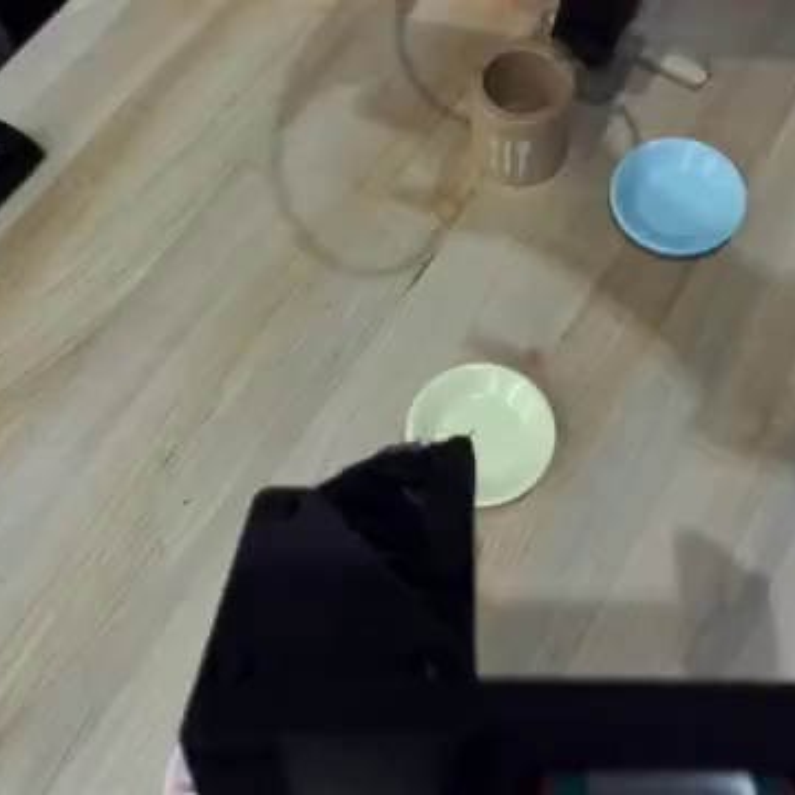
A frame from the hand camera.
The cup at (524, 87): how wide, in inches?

2.2 in

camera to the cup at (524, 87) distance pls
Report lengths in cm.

47.0 cm

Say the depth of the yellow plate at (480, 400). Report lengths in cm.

43.8 cm

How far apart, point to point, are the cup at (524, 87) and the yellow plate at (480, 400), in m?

0.188 m

